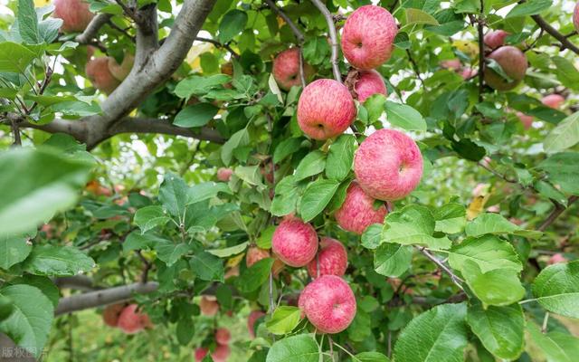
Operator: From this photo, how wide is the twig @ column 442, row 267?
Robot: ~0.5 centimeters
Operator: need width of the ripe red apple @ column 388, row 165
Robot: ~7.9 centimeters
